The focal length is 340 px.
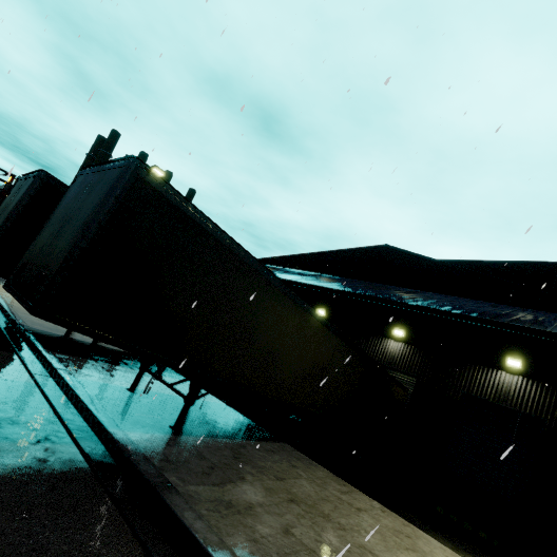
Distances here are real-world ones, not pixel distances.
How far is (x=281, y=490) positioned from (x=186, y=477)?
76.1 inches

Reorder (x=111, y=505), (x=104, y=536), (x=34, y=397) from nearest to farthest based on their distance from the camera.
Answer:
(x=104, y=536), (x=111, y=505), (x=34, y=397)

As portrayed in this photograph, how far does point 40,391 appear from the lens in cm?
686

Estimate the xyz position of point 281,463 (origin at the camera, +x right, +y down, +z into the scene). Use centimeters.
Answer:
(6, 426, 747)

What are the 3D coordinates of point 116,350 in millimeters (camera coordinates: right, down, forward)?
(-6342, 2877, 13082)

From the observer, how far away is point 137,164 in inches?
219

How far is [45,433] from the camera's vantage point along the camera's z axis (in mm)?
5315

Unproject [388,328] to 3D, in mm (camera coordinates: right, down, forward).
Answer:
(5887, 2733, 17860)

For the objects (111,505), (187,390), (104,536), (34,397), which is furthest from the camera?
(187,390)

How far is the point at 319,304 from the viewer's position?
836 inches

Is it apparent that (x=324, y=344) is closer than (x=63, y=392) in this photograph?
No

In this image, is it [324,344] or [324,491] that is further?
[324,344]

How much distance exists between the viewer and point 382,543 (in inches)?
214

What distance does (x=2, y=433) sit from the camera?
484cm

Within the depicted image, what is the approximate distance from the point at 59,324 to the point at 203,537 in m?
3.55

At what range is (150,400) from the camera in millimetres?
8346

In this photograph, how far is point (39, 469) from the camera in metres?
4.31

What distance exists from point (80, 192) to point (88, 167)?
1.00 metres

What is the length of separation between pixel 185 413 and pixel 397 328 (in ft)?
44.0

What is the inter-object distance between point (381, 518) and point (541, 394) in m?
10.5

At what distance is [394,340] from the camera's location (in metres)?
17.4

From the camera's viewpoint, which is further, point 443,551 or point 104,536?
point 443,551

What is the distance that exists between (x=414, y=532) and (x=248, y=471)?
3603mm
